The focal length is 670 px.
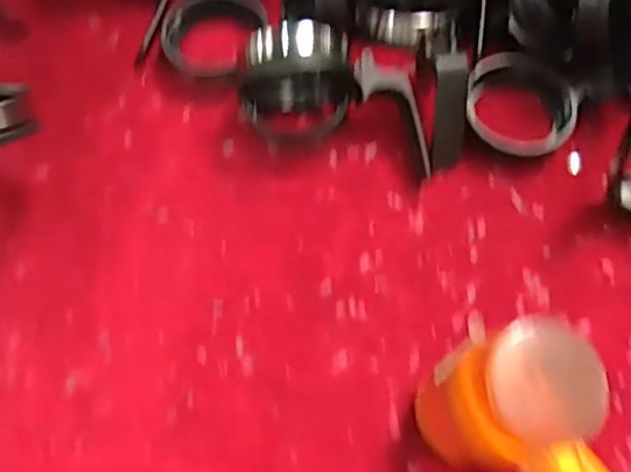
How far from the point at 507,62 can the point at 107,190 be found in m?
0.272

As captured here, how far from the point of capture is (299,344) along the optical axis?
38.5 cm

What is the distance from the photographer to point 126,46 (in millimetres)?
480

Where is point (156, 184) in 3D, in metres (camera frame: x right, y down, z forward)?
(-0.101, -0.033, 0.428)

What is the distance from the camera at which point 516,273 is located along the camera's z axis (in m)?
0.406

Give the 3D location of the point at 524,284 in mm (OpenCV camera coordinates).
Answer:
(124, 29, 403)

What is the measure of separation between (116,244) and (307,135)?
0.142 metres

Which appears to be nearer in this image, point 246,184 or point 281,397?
point 281,397

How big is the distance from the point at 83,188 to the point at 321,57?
17.1 cm

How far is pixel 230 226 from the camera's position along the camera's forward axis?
0.416 meters

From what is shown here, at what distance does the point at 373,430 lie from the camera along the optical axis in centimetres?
36.6

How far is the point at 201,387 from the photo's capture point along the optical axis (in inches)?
14.71

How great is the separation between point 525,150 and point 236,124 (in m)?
0.189

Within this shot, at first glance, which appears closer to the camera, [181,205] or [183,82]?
[181,205]

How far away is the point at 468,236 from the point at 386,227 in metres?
0.050

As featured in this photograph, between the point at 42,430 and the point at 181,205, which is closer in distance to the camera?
the point at 42,430

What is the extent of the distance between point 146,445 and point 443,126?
256mm

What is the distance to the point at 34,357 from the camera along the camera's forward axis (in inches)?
15.02

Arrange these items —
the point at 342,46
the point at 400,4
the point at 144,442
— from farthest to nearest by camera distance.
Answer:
the point at 400,4
the point at 342,46
the point at 144,442

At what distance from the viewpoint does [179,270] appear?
15.91 inches

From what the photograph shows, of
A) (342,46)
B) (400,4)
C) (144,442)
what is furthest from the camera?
(400,4)

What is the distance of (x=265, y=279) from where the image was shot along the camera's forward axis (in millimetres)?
402

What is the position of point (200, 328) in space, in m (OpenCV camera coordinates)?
(-0.067, 0.053, 0.389)
